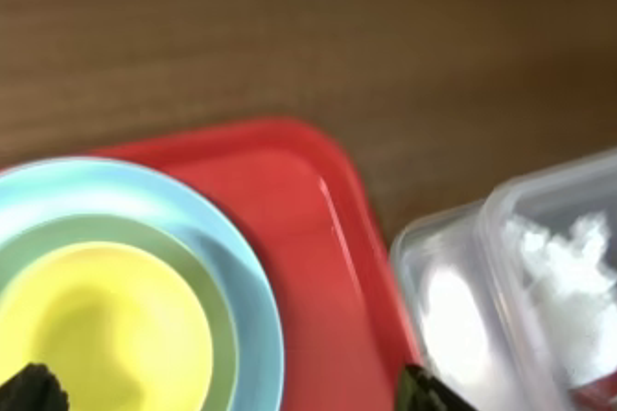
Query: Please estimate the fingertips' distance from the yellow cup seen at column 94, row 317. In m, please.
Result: Around 0.200 meters.
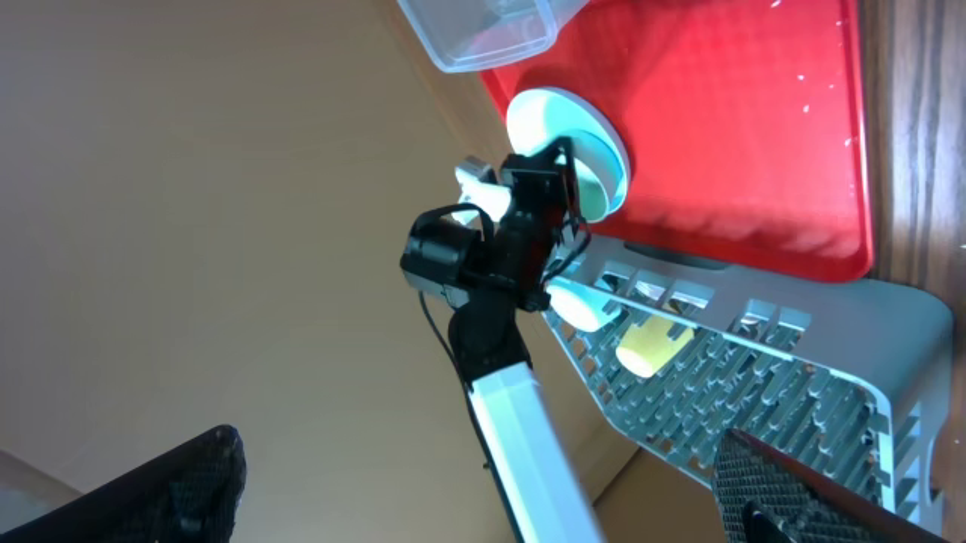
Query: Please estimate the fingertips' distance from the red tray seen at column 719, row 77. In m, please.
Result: Around 0.413 meters.
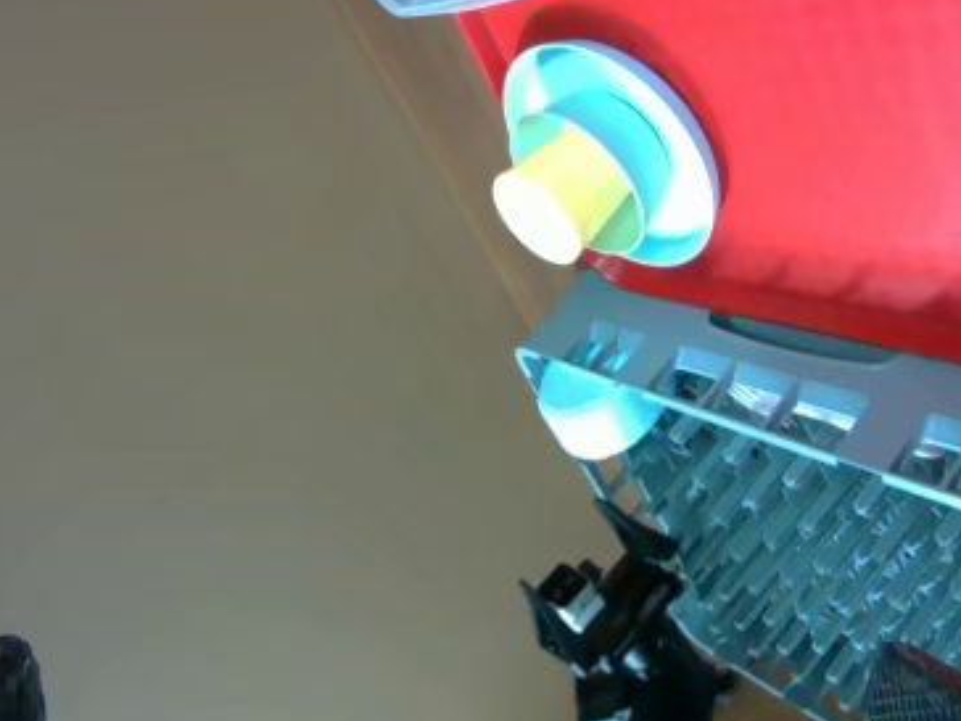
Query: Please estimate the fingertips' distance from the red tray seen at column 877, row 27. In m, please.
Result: Around 0.414 meters.
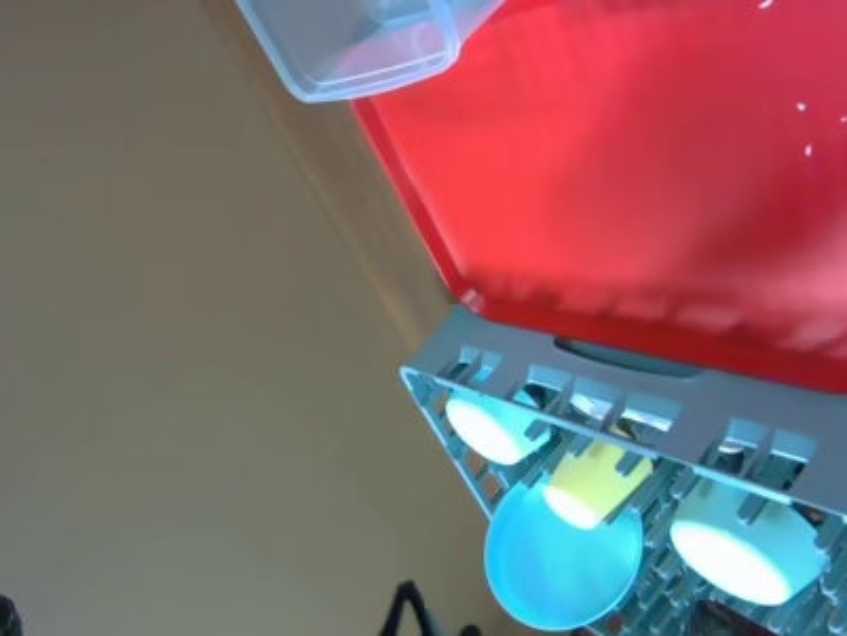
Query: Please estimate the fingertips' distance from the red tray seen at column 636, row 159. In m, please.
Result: Around 0.443 meters.
